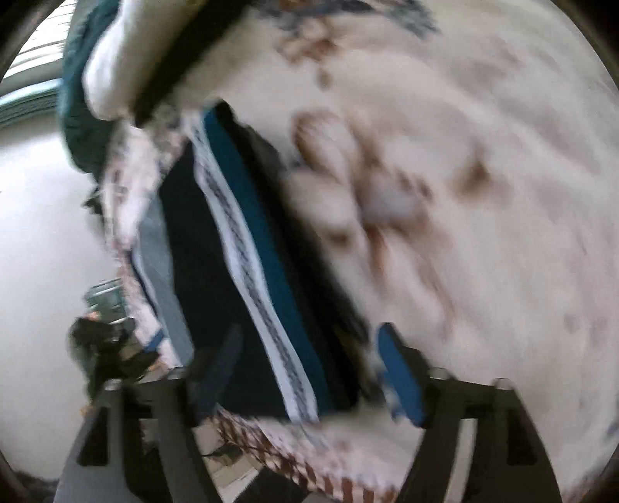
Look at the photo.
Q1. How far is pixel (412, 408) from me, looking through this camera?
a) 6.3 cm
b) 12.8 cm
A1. a) 6.3 cm

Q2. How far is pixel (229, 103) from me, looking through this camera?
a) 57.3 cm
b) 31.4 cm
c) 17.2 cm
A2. c) 17.2 cm

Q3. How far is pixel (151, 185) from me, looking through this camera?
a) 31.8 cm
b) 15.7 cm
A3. a) 31.8 cm

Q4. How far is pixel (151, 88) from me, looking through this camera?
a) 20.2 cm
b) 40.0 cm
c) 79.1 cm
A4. a) 20.2 cm

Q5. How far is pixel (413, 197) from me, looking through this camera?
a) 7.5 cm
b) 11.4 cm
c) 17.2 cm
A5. b) 11.4 cm

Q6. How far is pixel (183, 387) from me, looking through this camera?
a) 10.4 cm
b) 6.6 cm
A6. b) 6.6 cm

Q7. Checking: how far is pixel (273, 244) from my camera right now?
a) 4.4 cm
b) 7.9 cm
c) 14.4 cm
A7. c) 14.4 cm

